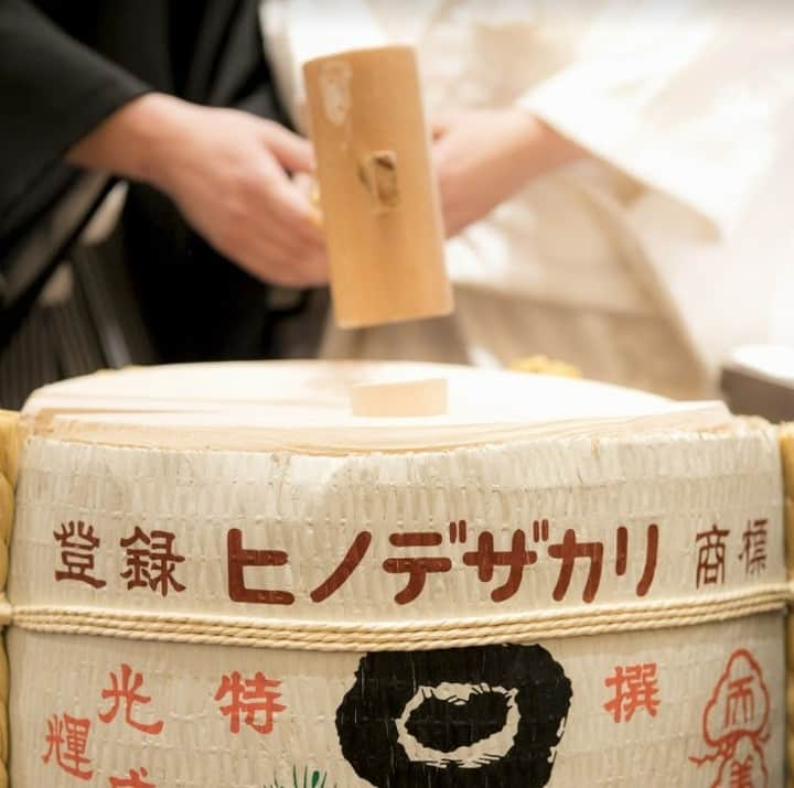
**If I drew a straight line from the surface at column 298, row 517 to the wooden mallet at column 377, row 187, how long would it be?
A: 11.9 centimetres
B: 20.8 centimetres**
B: 20.8 centimetres

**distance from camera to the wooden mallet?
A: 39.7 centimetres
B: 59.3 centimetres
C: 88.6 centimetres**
C: 88.6 centimetres

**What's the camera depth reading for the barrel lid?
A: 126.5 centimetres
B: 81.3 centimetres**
B: 81.3 centimetres

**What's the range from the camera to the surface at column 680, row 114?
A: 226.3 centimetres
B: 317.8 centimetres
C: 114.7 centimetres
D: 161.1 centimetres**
C: 114.7 centimetres

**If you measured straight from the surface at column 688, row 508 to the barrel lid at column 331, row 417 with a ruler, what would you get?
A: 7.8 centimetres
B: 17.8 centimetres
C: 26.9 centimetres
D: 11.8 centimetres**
B: 17.8 centimetres

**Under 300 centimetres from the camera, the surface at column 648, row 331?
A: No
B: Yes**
B: Yes

